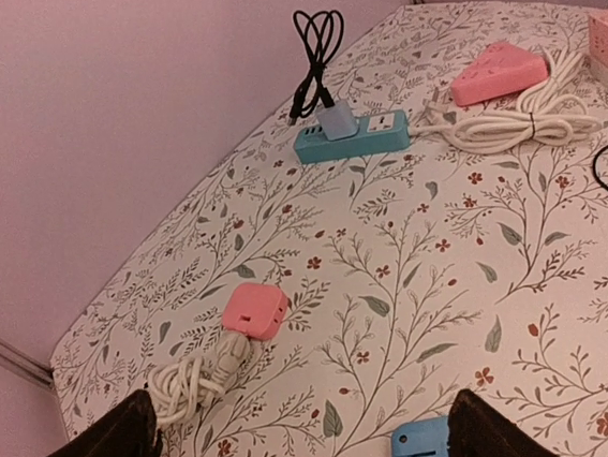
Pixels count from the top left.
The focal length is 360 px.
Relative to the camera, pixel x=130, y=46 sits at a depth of 18 inches.
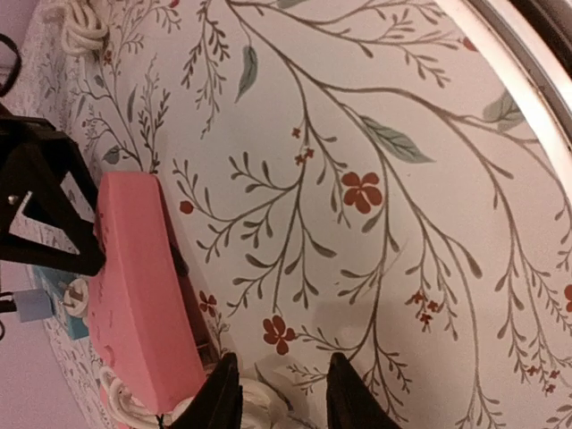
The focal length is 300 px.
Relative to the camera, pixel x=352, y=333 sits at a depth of 5 inches.
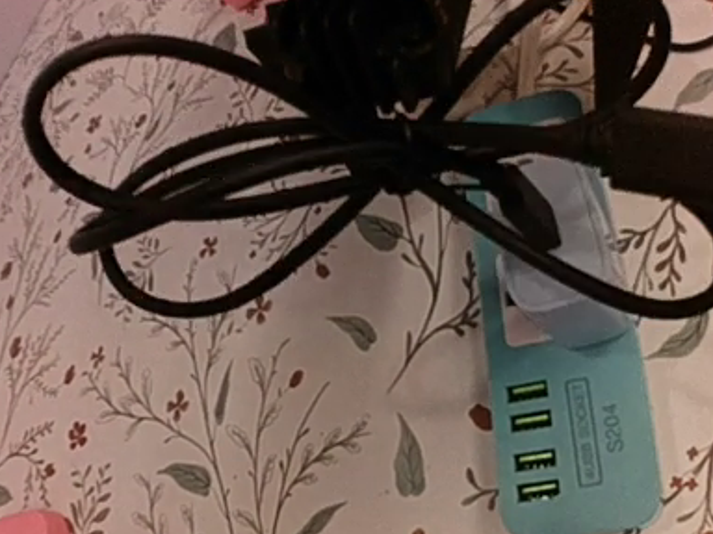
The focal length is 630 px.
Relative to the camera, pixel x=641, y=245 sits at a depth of 9 inches.
